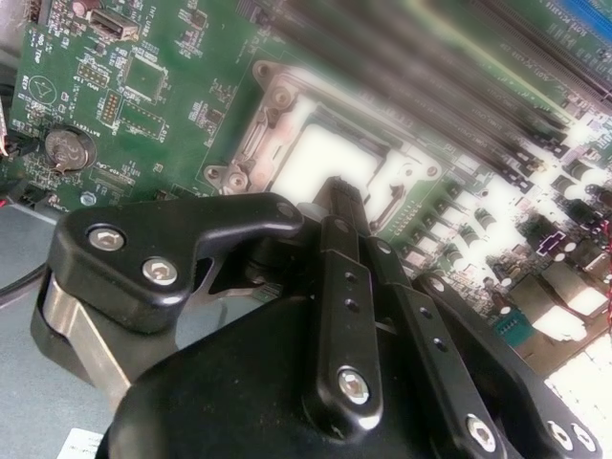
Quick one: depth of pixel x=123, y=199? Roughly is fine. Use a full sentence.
The image puts pixel x=123, y=199 at a depth of 0.20 meters.

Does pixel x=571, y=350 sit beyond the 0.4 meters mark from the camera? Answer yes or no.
No.

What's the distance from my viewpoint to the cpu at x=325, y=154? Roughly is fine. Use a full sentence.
The cpu at x=325, y=154 has a depth from the camera of 0.18 meters.

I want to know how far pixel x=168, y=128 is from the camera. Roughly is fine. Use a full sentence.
The camera sees pixel x=168, y=128 at a depth of 0.18 meters.

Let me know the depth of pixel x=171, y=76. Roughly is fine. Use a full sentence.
Pixel x=171, y=76 appears at a camera distance of 0.17 meters.

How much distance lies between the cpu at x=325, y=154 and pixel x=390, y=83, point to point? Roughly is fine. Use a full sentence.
The 3D distance between the cpu at x=325, y=154 and pixel x=390, y=83 comes to 0.04 meters.

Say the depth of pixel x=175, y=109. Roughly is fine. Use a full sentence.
Pixel x=175, y=109 is at a depth of 0.18 meters.

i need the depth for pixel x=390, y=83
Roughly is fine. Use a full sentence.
From the viewpoint of this photo, pixel x=390, y=83 is 0.17 meters away.

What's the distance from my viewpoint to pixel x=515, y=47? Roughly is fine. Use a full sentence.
The camera's distance to pixel x=515, y=47 comes out to 0.16 meters.

